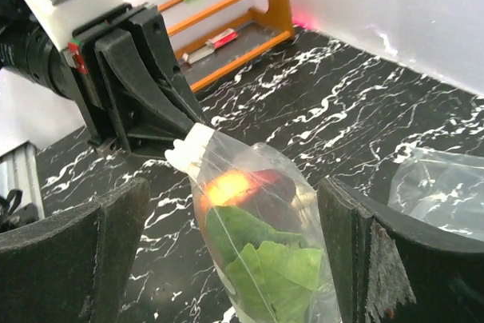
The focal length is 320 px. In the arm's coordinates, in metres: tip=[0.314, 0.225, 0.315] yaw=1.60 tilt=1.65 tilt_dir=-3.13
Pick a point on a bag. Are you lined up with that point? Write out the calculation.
Bag: at (270, 217)
Going straight down, the gripper lands at: (253, 230)
Offset right in the image ≈ 0.009 m
Offset up in the image ≈ 0.010 m
Image right, in the arm's axes = (cos(yaw), sin(yaw)) = (cos(1.60), sin(1.60)) = (-0.029, 1.000)
Image up, in the arm's axes = (-sin(yaw), cos(yaw)) = (-1.000, -0.029)
Move = offset right · image right + offset up · image up = 0.009 · (-0.029, 1.000) + 0.010 · (-1.000, -0.029) = (-0.010, 0.009) m
Target = tip + move = (0.314, 0.225) + (-0.010, 0.009) = (0.304, 0.234) m
Length of the move = √((-0.010)² + 0.009²) = 0.013 m
Lined up (within 0.02 m)? 0.013 < 0.02, so yes
